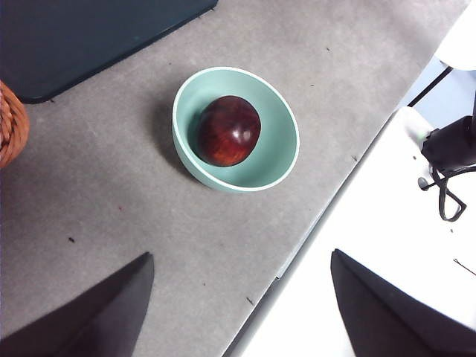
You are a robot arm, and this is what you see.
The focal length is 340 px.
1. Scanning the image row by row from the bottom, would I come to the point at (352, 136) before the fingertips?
No.
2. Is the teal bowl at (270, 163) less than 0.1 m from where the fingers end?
No.
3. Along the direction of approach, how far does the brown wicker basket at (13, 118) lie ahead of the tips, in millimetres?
111 mm.
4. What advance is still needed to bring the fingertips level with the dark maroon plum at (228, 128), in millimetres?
177 mm.
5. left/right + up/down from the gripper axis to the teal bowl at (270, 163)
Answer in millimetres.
Right 25 mm, then down 29 mm.
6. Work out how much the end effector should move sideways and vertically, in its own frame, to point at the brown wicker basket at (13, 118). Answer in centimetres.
Left 14.8 cm, then up 3.1 cm.
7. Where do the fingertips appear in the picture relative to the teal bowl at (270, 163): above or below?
Below.
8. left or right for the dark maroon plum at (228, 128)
Left.
